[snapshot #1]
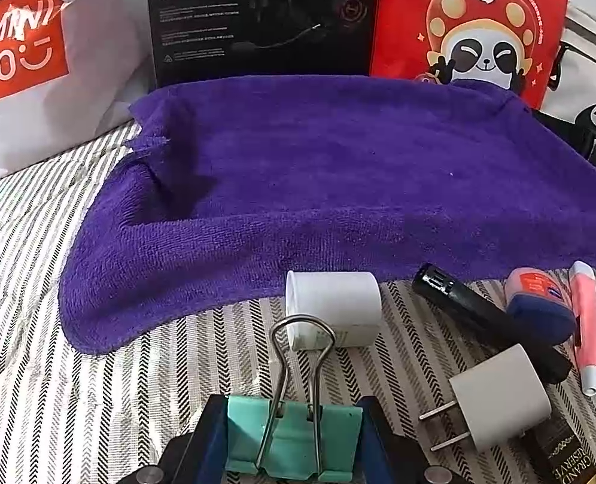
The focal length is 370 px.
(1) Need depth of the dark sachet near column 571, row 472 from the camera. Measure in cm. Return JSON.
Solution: {"estimate_cm": 8.5}
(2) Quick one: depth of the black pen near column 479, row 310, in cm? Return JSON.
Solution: {"estimate_cm": 13.3}
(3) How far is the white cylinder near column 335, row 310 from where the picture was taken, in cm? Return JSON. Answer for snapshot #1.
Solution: {"estimate_cm": 12.2}
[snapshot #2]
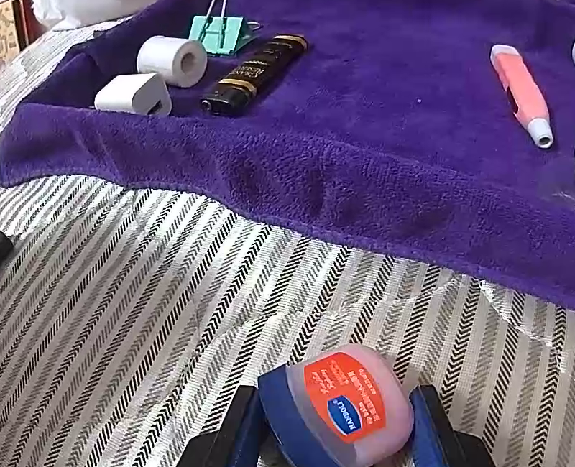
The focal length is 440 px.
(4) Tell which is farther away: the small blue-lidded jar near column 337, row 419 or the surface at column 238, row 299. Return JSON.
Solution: {"estimate": "surface at column 238, row 299"}
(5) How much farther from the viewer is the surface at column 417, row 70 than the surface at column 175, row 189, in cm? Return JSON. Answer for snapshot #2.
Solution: {"estimate_cm": 3.4}
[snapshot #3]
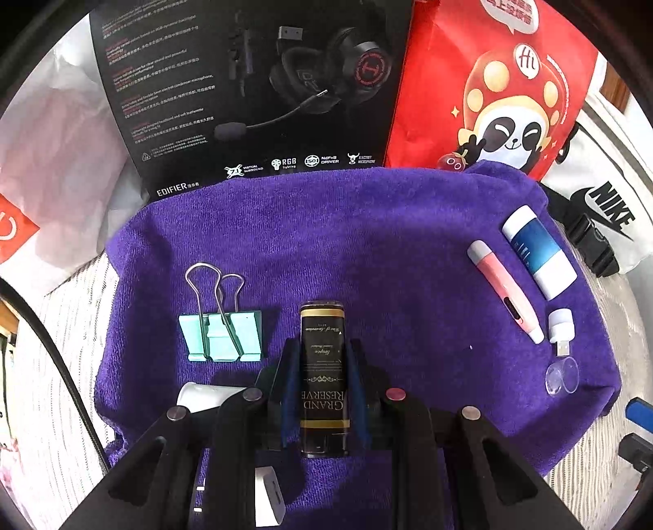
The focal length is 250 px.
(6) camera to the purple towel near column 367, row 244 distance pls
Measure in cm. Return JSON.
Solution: {"estimate_cm": 15.9}
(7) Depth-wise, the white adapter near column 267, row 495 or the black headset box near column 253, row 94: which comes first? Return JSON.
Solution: {"estimate": "white adapter"}
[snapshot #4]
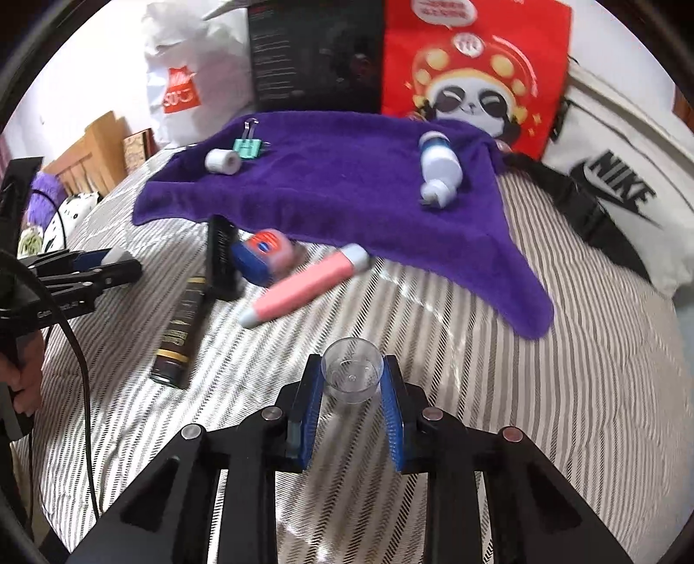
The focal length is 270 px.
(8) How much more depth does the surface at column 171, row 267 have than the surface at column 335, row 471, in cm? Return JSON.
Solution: {"estimate_cm": 7.8}
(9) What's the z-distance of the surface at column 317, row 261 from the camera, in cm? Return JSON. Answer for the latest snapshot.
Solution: {"estimate_cm": 17.6}
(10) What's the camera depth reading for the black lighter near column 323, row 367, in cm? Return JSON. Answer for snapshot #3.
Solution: {"estimate_cm": 11.0}
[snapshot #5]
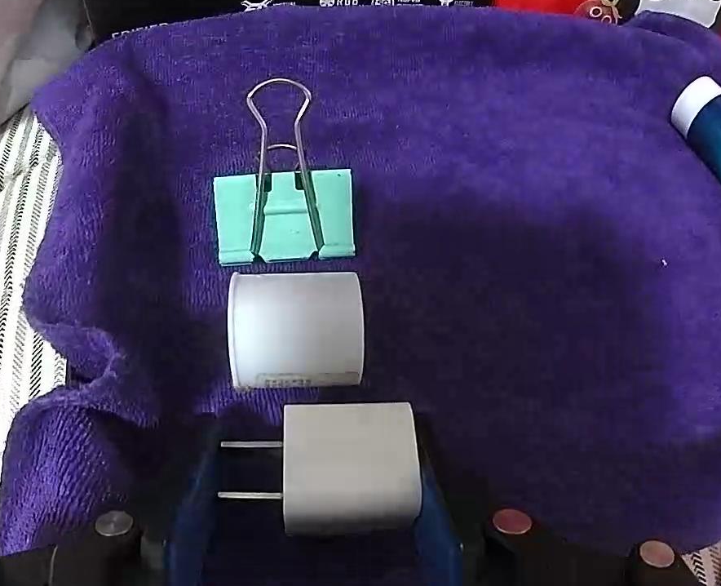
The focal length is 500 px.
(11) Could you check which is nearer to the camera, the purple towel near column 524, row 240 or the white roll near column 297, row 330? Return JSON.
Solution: {"estimate": "white roll"}
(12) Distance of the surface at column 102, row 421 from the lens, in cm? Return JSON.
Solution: {"estimate_cm": 9.1}
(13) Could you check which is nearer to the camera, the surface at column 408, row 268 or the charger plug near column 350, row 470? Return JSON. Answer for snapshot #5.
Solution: {"estimate": "charger plug near column 350, row 470"}
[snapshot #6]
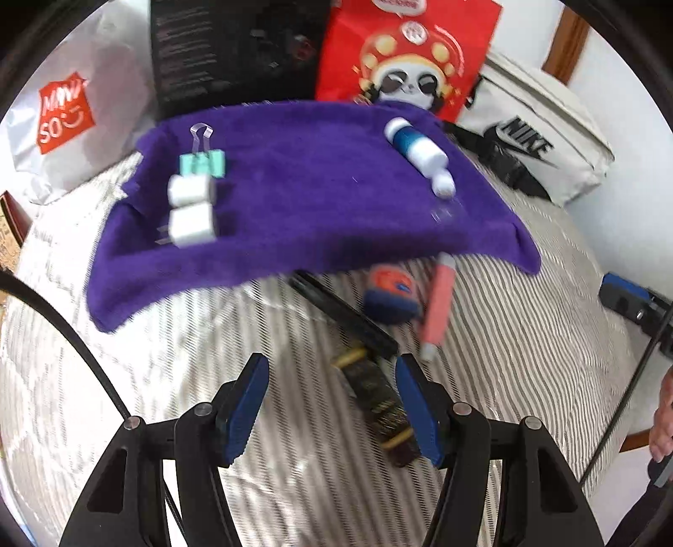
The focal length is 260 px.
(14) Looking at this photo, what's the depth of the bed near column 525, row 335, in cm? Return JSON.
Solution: {"estimate_cm": 17.9}
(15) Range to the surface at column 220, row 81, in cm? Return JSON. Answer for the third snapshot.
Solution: {"estimate_cm": 11.0}
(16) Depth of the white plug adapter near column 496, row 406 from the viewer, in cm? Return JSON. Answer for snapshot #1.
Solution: {"estimate_cm": 9.3}
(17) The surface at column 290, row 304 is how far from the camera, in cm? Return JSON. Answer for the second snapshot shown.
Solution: {"estimate_cm": 14.5}
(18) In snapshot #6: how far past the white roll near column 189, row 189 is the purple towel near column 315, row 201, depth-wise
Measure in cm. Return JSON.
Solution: {"estimate_cm": 4.1}
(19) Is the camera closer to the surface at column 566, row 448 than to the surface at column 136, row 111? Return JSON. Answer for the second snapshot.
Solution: {"estimate": true}
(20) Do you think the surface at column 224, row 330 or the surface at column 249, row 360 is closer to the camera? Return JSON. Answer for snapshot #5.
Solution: {"estimate": "surface at column 249, row 360"}
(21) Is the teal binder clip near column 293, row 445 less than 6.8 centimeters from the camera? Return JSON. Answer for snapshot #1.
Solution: {"estimate": false}
